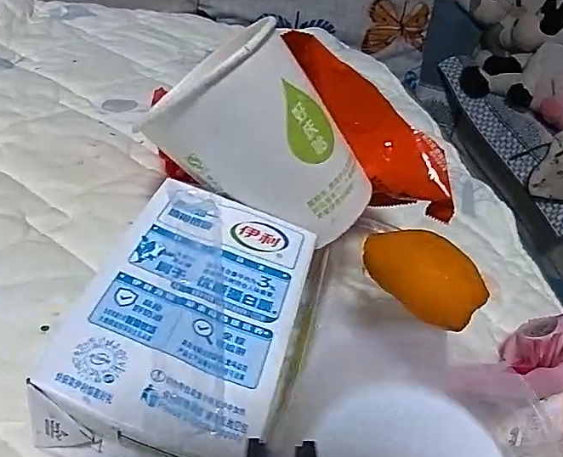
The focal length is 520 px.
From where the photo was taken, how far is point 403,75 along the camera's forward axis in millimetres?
1227

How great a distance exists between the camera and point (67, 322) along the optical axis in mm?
135

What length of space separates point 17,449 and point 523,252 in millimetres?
341

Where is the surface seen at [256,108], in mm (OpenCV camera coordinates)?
(-8, -41, 176)

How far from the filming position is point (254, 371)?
0.470 feet

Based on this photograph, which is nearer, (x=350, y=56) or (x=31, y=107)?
(x=31, y=107)

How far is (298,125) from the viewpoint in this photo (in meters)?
0.185

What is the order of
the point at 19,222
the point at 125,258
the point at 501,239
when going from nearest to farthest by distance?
1. the point at 125,258
2. the point at 19,222
3. the point at 501,239

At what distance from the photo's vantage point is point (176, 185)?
0.200 m

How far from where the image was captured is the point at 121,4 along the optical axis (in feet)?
3.115

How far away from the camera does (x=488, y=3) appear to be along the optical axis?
1.257 meters

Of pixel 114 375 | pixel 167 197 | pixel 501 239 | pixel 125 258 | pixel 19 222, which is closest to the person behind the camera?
pixel 114 375

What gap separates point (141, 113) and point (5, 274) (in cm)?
16.0

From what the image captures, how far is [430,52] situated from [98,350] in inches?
54.17

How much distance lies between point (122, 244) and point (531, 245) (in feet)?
3.475

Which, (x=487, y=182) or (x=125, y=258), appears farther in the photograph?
(x=487, y=182)

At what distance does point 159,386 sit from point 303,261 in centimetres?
7.5

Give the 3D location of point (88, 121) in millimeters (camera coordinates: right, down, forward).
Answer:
(-113, -67, 294)

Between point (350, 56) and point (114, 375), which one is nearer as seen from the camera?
point (114, 375)

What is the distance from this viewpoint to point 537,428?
154 mm

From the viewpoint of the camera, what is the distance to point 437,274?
0.563ft

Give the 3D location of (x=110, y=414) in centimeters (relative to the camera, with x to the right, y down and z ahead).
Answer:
(-4.2, 4.5, 11.9)

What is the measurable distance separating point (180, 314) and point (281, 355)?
32mm
